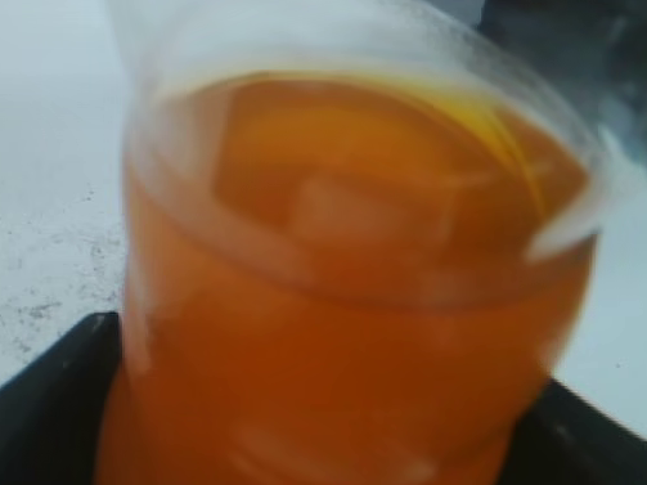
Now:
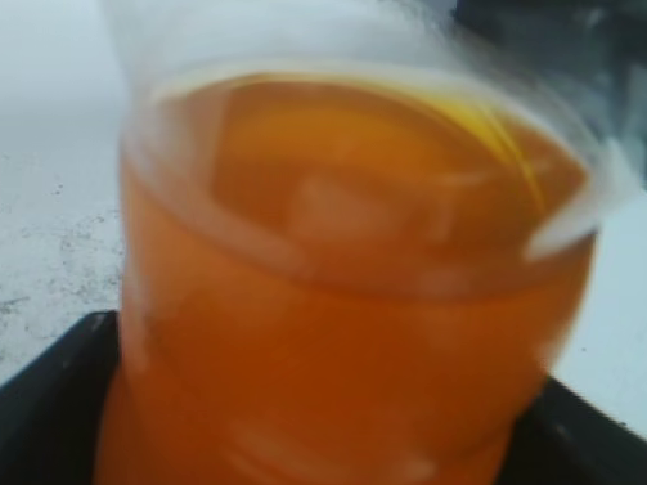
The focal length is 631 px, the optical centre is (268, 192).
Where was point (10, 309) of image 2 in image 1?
[43, 314]
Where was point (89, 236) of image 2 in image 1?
[119, 242]
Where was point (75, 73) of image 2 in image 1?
[103, 81]
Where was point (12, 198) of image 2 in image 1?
[43, 204]
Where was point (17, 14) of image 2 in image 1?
[47, 23]
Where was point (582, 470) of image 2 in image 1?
on the gripper
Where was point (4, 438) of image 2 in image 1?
on the gripper
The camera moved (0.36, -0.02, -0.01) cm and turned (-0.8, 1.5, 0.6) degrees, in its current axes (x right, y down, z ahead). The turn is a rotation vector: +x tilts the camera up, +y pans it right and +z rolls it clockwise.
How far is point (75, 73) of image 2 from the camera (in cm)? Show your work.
In image 1: (103, 81)
Lens distortion: small
With the camera's turn undone = (103, 81) rotated by (0.8, -1.5, -0.6) degrees = (84, 73)
Disparity in x = 84 - 75 = 9 px, too small to triangulate
Depth by eye ~ 27.2 cm
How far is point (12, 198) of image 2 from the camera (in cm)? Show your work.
In image 1: (43, 204)
Lens distortion: small
With the camera's turn undone = (43, 204) rotated by (0.8, -1.5, -0.6) degrees = (24, 198)
Disparity in x = 24 - 12 = 12 px
Pixels from centre = 24 - 268 = -244 px
Depth = (focal length * move right - pixels from centre * move ahead) / disparity = (631 * 0.36 - (-244) * (-0.01)) / 12 = (227.16 - 2.44) / 12 = 224.72 / 12 = 18.7 cm
